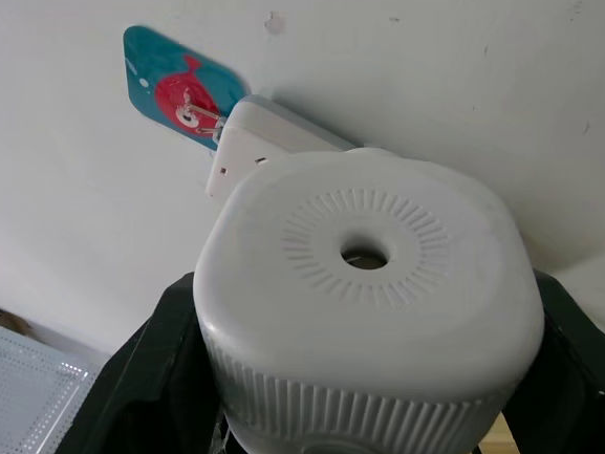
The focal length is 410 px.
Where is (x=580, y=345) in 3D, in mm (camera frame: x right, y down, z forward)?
(42, 18, 60)

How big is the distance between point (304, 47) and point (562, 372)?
17.5cm

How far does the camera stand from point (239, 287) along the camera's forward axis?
0.064 m

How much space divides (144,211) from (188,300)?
0.331 metres

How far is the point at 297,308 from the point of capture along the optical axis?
0.205 ft

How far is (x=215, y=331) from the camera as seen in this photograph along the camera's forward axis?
2.45 inches

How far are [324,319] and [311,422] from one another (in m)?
0.017

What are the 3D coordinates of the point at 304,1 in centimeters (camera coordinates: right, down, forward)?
(0.1, -9.8, 17.6)

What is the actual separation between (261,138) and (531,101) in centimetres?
12.7

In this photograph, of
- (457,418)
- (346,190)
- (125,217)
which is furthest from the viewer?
(125,217)

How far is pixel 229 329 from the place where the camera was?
6.1cm

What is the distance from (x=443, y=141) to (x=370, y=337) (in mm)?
171

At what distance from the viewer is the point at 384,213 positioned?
0.078 m

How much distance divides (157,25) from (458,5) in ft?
0.488

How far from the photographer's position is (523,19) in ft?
0.490

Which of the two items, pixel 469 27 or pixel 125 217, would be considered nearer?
pixel 469 27

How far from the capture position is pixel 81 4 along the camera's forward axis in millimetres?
220

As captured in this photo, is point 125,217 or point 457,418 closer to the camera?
point 457,418

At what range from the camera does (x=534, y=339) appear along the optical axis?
6.2cm

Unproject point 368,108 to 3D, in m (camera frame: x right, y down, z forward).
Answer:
(0.034, -0.060, 0.208)

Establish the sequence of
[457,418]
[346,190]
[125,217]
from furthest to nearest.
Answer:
[125,217] > [346,190] > [457,418]

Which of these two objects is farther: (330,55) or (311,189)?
(330,55)

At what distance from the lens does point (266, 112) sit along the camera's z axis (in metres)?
0.210
